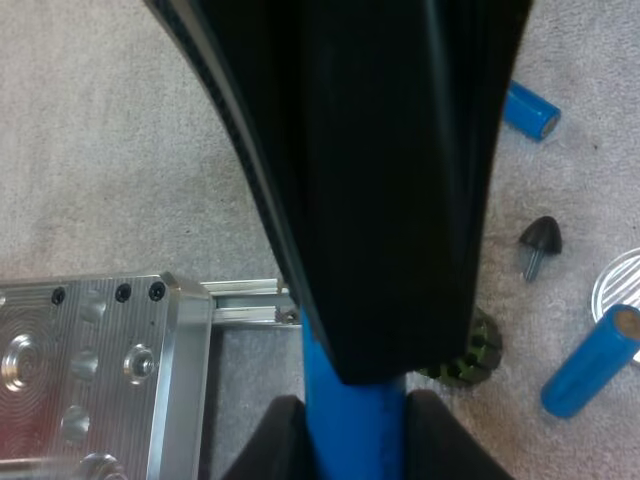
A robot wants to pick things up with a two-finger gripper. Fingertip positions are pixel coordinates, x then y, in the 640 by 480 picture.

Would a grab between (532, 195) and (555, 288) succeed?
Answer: Yes

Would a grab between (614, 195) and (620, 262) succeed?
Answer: No

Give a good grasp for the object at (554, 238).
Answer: [[500, 254], [585, 226]]

